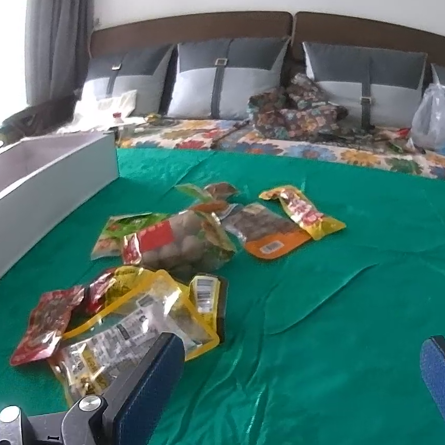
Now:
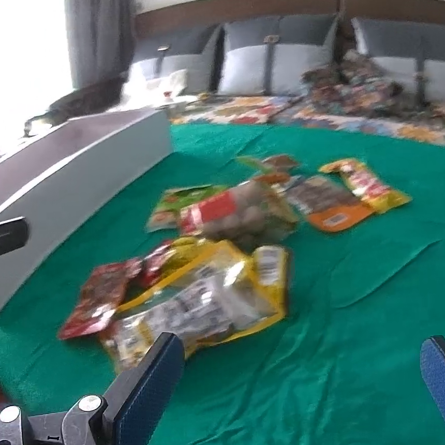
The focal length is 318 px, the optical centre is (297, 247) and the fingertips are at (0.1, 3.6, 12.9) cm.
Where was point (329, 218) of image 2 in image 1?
[265, 246]
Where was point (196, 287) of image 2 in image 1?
[137, 315]
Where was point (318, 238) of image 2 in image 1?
[253, 266]
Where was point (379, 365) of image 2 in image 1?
[311, 388]
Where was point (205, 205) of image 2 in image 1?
[145, 234]
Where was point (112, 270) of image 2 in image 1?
[58, 297]
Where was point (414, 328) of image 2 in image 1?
[346, 352]
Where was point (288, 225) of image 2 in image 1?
[225, 254]
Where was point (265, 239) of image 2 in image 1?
[201, 268]
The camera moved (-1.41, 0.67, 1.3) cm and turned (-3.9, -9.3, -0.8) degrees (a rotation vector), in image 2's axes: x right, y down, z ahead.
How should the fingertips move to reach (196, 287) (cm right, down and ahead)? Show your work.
Match in image 1: (137, 315)
Lens distortion: too large to triangulate
Depth: about 26.0 cm
Right of the camera: about -8.6 cm
Down from the camera: about 3.4 cm
Offset = (right, down, depth) - fingertips = (-8.6, 3.4, 26.0) - (0.1, 3.6, 12.9) = (-8.7, -0.2, 13.1) cm
Is that point where the fingertips would close? no
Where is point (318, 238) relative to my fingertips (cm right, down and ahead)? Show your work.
Match in image 1: (253, 266)
Lens distortion: small
Without the rotation = (253, 266) rotated by (3.9, 9.3, 0.8) degrees = (305, 244)
Shift in x = 305 - 318 = -13 px
Pixels from centre = 305 - 297 = 8 px
Depth = (focal length * move right - pixels from centre * move ahead) / shift = (318 * (-1.41) - 8 * 1.3) / (-13) = (-448.38 - 10.4) / (-13) = -458.78 / (-13) = 35.3 cm
Right of the camera = (x - centre x) * depth / focal length = (318 - 297) * 35.3 / 318 = 2.3 cm
Down from the camera = (y - centre y) * depth / focal length = (238 - 247) * 35.3 / 318 = -1.0 cm
Offset = (right, down, depth) - fingertips = (2.3, -1.0, 35.3) - (0.1, 3.6, 12.9) = (2.2, -4.6, 22.4) cm
Is that point where the fingertips would close? no
